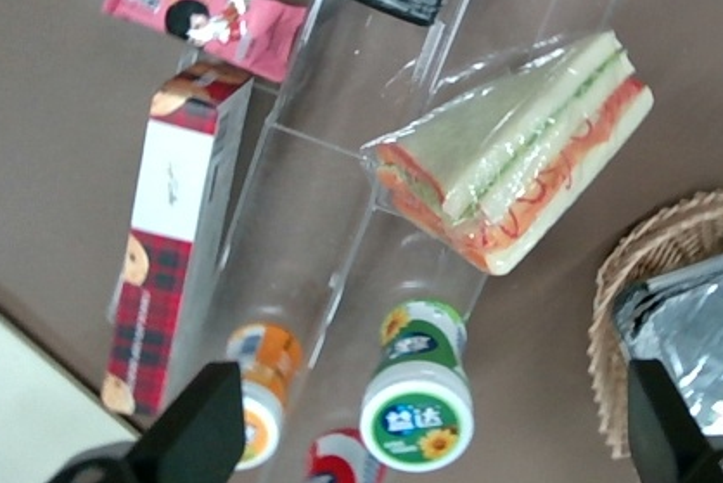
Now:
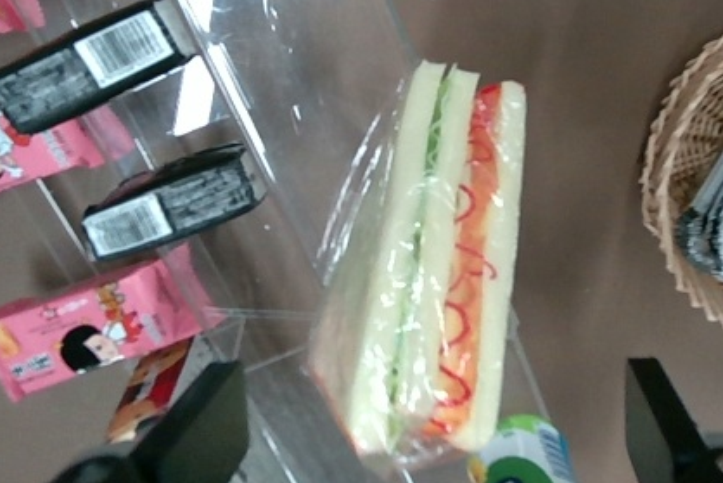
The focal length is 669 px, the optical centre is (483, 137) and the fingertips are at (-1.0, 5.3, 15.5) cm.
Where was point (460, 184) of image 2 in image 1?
[588, 119]
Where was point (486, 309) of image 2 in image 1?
[554, 200]
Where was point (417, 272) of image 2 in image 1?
[537, 145]
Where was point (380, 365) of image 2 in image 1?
[486, 173]
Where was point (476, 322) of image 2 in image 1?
[545, 201]
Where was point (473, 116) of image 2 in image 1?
[617, 90]
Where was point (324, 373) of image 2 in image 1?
[419, 155]
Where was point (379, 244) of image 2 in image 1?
[526, 109]
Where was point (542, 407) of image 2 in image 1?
[466, 317]
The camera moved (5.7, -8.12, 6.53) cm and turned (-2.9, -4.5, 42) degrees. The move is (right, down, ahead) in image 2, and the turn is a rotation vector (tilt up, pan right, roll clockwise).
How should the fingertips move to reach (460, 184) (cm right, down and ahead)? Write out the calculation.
Match in image 1: (588, 119)
Lens distortion: small
Without the rotation = (588, 119) rotated by (2.9, 4.5, -42) degrees = (587, 2)
Parallax in y = 2 - 184 = -182 px
Pixels from centre = 2 - 137 = -135 px
Depth = (focal length * move down - pixels from centre * move ahead) / parallax = (669 * (-8.12) - (-135) * 6.53) / (-182) = (-5432.28 - (-881.55)) / (-182) = -4550.73 / (-182) = 25.0 cm
Right of the camera = (x - centre x) * depth / focal length = (460 - 483) * 25.0 / 669 = -0.9 cm
Down from the camera = (y - centre y) * depth / focal length = (184 - 137) * 25.0 / 669 = 1.8 cm
From the fingertips = (right, down, depth) - fingertips = (-0.9, 1.8, 25.0) - (-1.0, 5.3, 15.5) = (0.1, -3.5, 9.5) cm
Would the fingertips close on that exact spot? no
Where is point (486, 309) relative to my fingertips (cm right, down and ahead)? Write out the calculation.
Match in image 1: (554, 200)
Lens distortion: small
Without the rotation = (554, 200) rotated by (2.9, 4.5, -42) degrees = (615, 87)
Parallax in y = 87 - 309 = -222 px
Pixels from centre = 87 - 137 = -50 px
Depth = (focal length * move down - pixels from centre * move ahead) / parallax = (669 * (-8.12) - (-50) * 6.53) / (-222) = (-5432.28 - (-326.5)) / (-222) = -5105.78 / (-222) = 23.0 cm
Right of the camera = (x - centre x) * depth / focal length = (486 - 483) * 23.0 / 669 = 0.1 cm
Down from the camera = (y - centre y) * depth / focal length = (309 - 137) * 23.0 / 669 = 5.9 cm
From the fingertips = (right, down, depth) - fingertips = (0.1, 5.9, 23.0) - (-1.0, 5.3, 15.5) = (1.1, 0.6, 7.5) cm
Would the fingertips close on that exact spot? no
